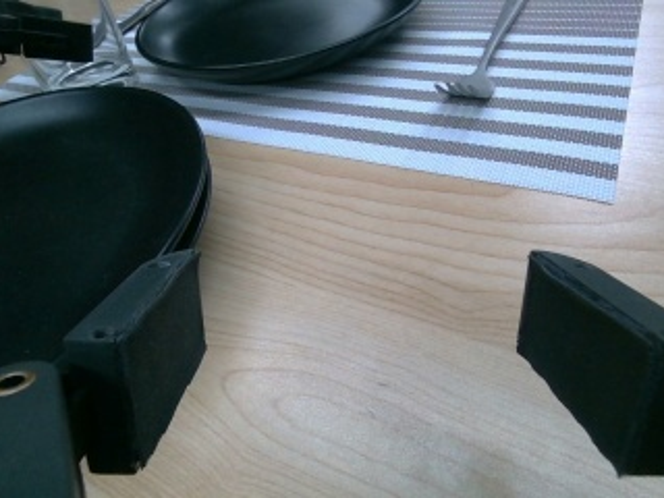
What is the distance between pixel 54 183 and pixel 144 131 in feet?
0.172

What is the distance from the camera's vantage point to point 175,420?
148 mm

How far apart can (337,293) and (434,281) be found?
0.037 metres

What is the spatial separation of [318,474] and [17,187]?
206 mm

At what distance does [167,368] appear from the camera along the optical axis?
0.077m

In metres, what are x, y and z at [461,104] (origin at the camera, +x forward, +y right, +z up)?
(0.247, 0.071, 0.079)

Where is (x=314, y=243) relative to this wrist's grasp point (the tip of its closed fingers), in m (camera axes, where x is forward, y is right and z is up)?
(0.080, -0.014, 0.009)

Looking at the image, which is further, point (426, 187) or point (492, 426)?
point (426, 187)

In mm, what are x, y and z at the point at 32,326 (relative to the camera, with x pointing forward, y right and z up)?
(163, -110, -29)

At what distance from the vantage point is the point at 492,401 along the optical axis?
136mm

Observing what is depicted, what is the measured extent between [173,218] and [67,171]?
0.103 m

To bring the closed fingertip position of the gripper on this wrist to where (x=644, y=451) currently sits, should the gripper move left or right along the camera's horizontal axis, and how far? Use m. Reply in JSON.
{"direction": "right", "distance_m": 0.040}

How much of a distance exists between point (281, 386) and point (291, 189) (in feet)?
0.333

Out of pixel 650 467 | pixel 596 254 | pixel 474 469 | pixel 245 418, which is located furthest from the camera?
pixel 596 254

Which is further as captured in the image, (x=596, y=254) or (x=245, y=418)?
(x=596, y=254)

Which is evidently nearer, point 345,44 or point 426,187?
point 426,187

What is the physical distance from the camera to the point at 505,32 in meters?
0.298

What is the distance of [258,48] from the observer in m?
0.318

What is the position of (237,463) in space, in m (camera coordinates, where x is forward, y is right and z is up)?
(0.136, -0.029, -0.065)

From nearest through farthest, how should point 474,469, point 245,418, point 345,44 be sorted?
point 474,469, point 245,418, point 345,44

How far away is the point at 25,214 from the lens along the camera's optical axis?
21.1 cm

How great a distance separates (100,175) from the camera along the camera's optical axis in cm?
22.0

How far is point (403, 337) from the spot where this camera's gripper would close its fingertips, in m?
0.053

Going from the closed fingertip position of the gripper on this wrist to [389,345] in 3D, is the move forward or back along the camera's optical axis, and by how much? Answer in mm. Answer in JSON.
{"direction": "forward", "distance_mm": 42}

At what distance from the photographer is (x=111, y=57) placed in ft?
1.212

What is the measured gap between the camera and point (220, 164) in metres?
0.243

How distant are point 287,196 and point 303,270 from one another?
0.049 metres
